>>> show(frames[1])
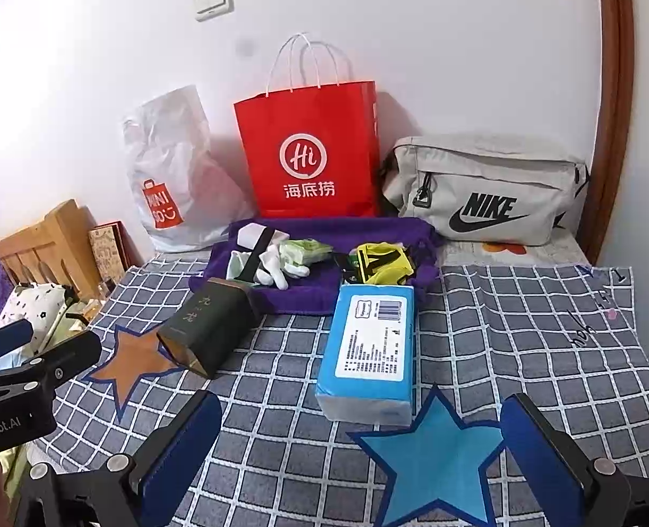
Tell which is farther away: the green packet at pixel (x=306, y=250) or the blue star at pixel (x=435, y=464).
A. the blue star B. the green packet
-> B. the green packet
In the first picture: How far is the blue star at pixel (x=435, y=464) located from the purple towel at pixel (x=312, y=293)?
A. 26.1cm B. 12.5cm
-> A. 26.1cm
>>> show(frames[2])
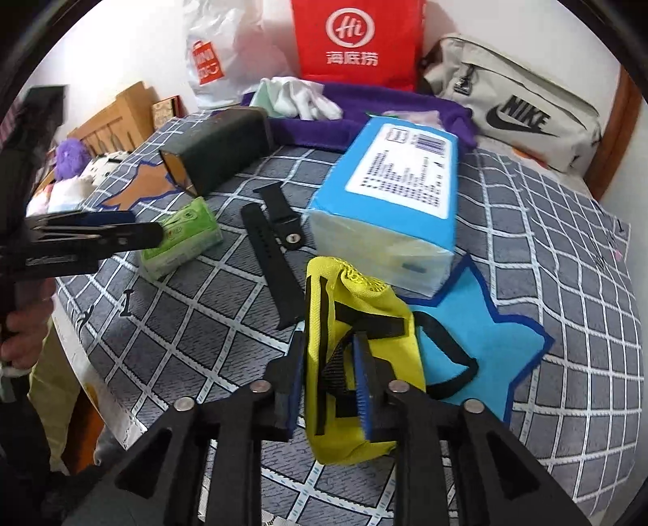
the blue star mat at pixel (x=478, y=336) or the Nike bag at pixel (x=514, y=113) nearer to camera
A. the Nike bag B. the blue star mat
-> B. the blue star mat
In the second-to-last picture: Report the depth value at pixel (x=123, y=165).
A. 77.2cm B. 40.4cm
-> A. 77.2cm
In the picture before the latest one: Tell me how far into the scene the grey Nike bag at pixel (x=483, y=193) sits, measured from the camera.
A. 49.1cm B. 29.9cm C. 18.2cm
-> A. 49.1cm
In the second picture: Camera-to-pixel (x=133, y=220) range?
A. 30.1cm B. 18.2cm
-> B. 18.2cm
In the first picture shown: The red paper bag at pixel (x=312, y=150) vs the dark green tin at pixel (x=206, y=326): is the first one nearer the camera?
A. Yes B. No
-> B. No
